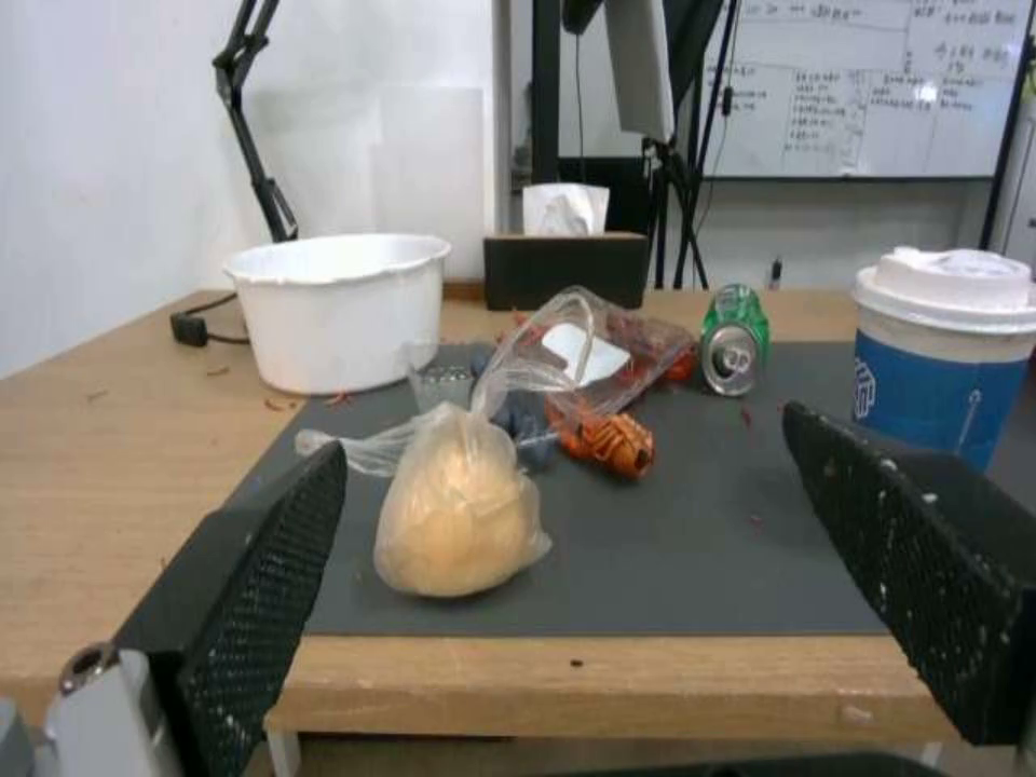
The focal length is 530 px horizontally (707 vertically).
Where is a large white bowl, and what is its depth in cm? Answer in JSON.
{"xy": [332, 305], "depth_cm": 46.9}
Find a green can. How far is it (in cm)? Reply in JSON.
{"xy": [735, 327], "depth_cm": 48.4}
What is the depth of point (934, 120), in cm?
237.2
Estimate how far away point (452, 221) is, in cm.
79.6
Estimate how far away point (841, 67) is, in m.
2.304
